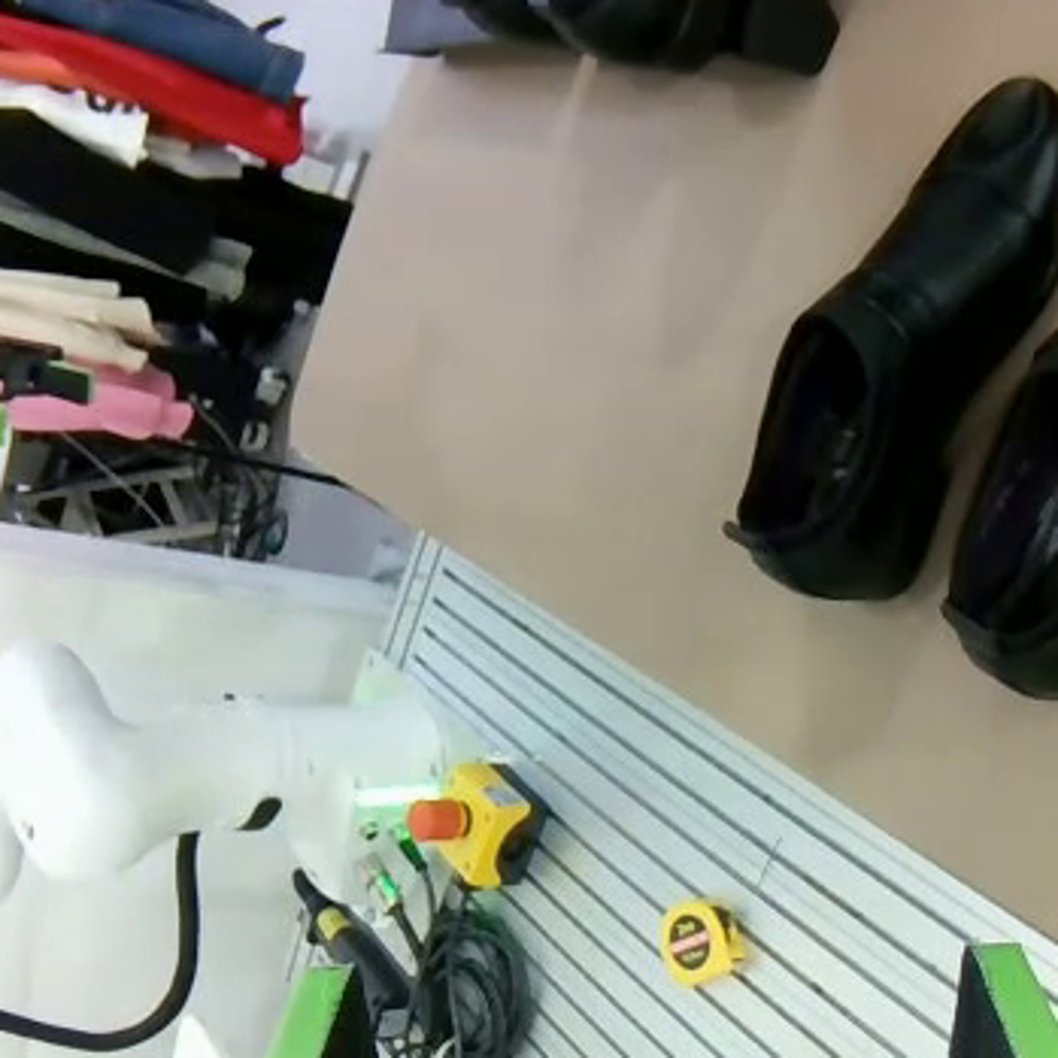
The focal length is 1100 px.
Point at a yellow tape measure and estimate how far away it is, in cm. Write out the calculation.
Location: (704, 944)
Edge pixels: (686, 903), (716, 979)
Size in pixels = √((716 − 686)² + (979 − 903)²) = 82 px
True size ≈ 5.8 cm
Depth = focal length × true size / size in pixels = 1100 × 5.8 / 82 = 77.8 cm
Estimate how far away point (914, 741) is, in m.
0.521
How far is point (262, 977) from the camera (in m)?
2.248
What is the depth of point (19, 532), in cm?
180.6
